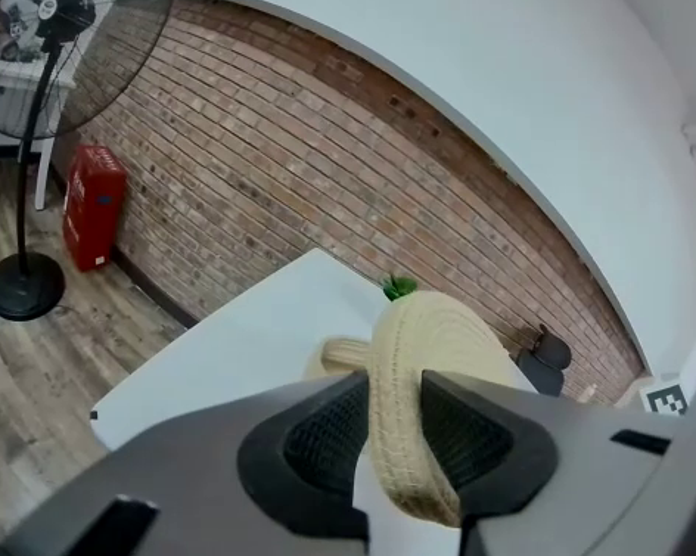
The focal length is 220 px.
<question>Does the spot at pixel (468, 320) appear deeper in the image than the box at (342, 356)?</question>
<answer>no</answer>
